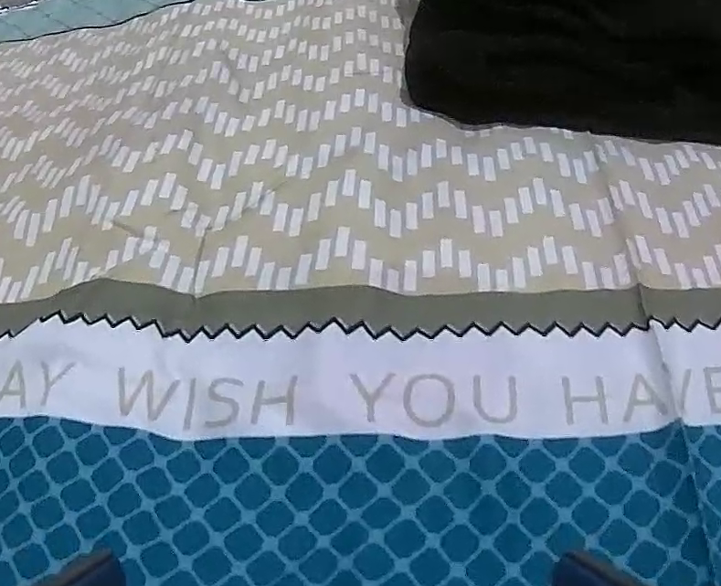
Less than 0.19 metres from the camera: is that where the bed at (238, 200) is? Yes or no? no
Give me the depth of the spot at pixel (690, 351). 0.215 metres
